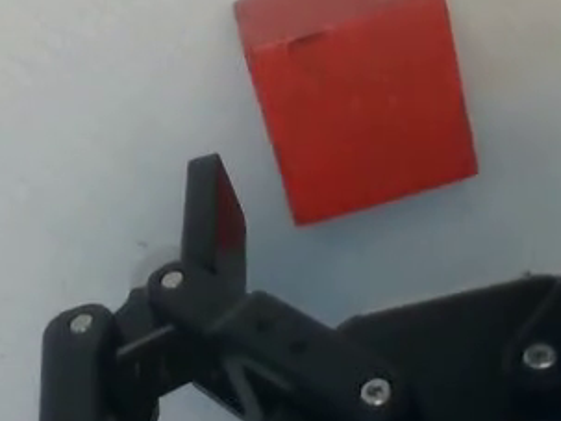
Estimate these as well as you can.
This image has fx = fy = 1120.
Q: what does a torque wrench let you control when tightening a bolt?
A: How much torque is applied
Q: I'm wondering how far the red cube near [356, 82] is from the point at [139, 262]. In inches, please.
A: 4.0 inches.
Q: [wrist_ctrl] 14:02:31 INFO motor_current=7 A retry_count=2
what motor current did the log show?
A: The log shows a motor current of 7 A.
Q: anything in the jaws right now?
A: No, nothing
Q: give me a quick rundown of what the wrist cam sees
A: A red block sits on a plain, pale surface near the top of the view. A black gripper with silver-coloured screws comes in from the bottom, with one finger pointing up to the left of the block.
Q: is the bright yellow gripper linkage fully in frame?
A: The linkage is black, not yellow, and it runs off the bottom of the frame.
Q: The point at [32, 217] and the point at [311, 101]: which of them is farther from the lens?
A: The point at [32, 217].
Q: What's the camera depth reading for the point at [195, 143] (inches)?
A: 13.0 inches.
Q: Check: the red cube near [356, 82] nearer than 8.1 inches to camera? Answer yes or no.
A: No.
